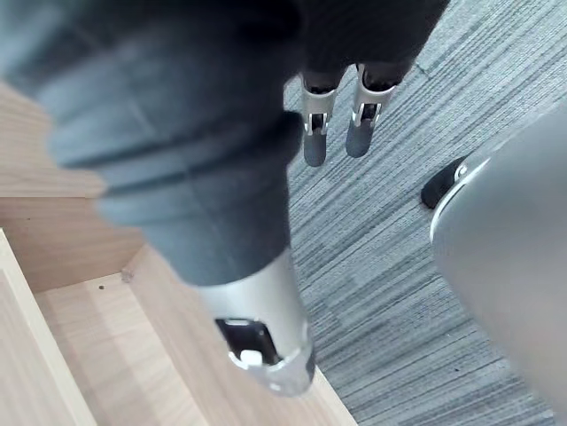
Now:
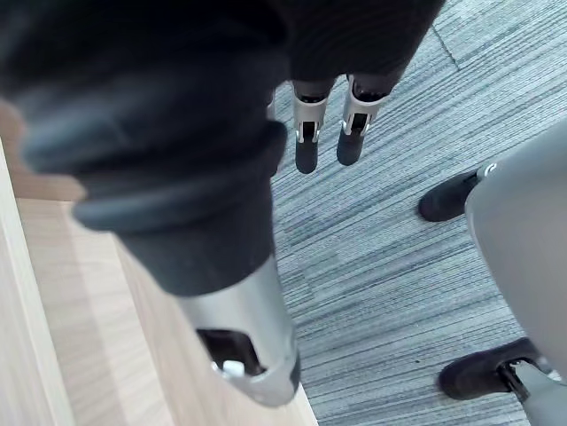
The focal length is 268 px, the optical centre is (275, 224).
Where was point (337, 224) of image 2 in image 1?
[346, 250]
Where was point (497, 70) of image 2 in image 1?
[468, 71]
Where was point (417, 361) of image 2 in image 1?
[456, 370]
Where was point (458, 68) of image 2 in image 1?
[429, 77]
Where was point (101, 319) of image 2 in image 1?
[144, 386]
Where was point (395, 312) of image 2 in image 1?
[423, 326]
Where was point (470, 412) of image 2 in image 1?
[520, 410]
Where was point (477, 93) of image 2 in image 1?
[454, 98]
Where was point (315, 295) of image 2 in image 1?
[342, 321]
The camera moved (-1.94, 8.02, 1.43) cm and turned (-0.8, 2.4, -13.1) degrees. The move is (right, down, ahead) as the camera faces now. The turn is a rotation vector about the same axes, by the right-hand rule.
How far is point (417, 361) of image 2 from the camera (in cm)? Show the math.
Match in image 1: (456, 370)
Lens distortion: small
With the camera's turn undone = (456, 370) rotated by (0.8, -2.4, 13.1) degrees = (403, 396)
Disparity in y = 396 − 361 = 35 px
Pixels from centre = 396 − 224 = 172 px
Depth = (focal length × move down − pixels from centre × move ahead) / disparity = (268 × 8.02 − 172 × 1.43) / 35 = (2149.36 − 245.96) / 35 = 1903.4 / 35 = 54.4 cm
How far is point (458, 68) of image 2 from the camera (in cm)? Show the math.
Match in image 1: (429, 77)
Lens distortion: small
With the camera's turn undone = (429, 77) rotated by (0.8, -2.4, 13.1) degrees = (444, 113)
Disparity in y = 113 − 68 = 45 px
Pixels from centre = 113 − 224 = -111 px
Depth = (focal length × move down − pixels from centre × move ahead) / disparity = (268 × 8.02 − (-111) × 1.43) / 45 = (2149.36 − (-158.73)) / 45 = 2308.09 / 45 = 51.3 cm
